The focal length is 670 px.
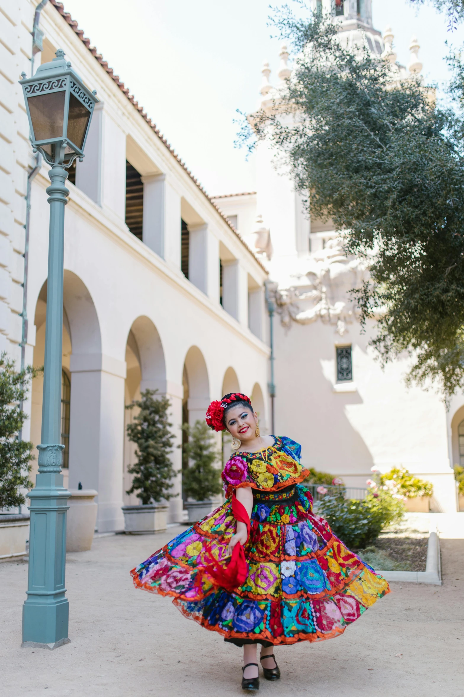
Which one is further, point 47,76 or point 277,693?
point 47,76

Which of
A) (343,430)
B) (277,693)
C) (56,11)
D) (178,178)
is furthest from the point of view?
(343,430)

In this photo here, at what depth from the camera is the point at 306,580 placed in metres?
3.48

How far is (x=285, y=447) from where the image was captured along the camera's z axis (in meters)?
3.87

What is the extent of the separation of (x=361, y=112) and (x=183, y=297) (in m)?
7.64

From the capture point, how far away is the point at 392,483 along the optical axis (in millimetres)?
17234

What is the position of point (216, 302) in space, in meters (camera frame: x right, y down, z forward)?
(-0.42, -1.21, 17.72)

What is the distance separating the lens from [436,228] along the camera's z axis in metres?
8.12

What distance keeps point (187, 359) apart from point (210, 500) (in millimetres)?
4121

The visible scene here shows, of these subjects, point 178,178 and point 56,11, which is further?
point 178,178

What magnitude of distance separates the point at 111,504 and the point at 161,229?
6.17 meters

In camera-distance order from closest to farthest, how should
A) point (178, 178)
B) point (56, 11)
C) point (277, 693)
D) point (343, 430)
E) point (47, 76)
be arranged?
point (277, 693) → point (47, 76) → point (56, 11) → point (178, 178) → point (343, 430)

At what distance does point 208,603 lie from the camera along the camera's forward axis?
11.6 ft

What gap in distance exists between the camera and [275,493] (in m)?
3.70

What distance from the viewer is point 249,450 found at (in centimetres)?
377

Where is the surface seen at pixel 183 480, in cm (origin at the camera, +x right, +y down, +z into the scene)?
(-106, 289, 1473)

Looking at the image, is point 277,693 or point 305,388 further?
point 305,388

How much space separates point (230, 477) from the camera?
3623 millimetres

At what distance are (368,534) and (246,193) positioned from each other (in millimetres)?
17709

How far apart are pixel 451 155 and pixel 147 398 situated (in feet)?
22.9

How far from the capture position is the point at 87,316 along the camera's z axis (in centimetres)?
1155

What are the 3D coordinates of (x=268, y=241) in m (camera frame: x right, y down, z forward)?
(1.22, -3.61, 22.58)

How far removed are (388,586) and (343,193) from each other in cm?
569
